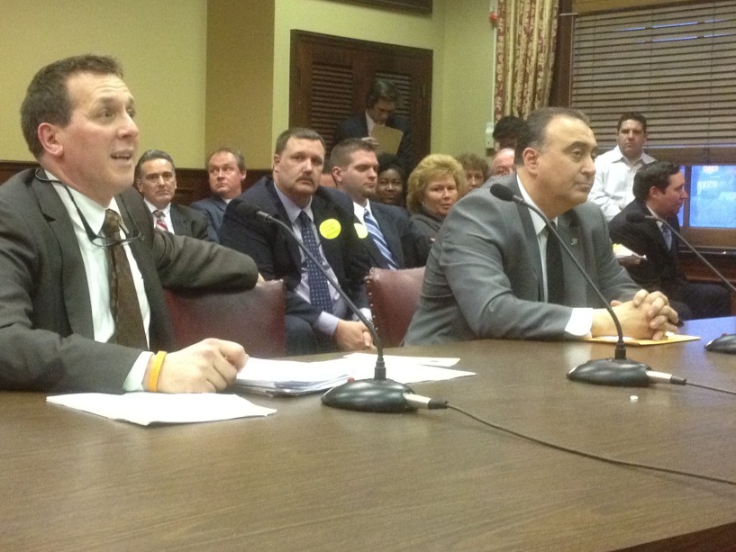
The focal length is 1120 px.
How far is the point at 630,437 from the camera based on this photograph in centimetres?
144

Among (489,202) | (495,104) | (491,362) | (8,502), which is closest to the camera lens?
(8,502)

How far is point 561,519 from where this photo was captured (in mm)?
1049

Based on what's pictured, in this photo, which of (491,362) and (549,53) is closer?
(491,362)

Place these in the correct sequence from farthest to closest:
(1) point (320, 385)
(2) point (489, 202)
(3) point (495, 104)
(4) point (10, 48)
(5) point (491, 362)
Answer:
(3) point (495, 104) → (4) point (10, 48) → (2) point (489, 202) → (5) point (491, 362) → (1) point (320, 385)

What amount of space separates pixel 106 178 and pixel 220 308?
37cm

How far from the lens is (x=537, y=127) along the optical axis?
2.89 metres

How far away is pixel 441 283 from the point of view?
2703mm

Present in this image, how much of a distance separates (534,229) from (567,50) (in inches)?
188

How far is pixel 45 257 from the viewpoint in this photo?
1.95 m

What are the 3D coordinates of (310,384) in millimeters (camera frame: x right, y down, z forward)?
(-88, 165, 1702)

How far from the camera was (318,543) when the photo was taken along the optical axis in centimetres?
94

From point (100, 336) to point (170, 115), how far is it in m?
5.17

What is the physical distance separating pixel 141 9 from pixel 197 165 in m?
1.04

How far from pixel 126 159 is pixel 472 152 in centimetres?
579

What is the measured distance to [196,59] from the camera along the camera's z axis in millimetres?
7147

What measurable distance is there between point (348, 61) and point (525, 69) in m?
1.16

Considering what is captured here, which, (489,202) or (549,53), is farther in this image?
(549,53)

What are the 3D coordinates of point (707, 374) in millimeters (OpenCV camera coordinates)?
(608, 176, 2029)

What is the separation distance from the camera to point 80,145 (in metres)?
2.11

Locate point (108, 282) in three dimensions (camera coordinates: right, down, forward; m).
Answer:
(-0.48, 0.01, 2.08)

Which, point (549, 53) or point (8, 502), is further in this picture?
point (549, 53)

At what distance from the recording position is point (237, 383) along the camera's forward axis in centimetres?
174
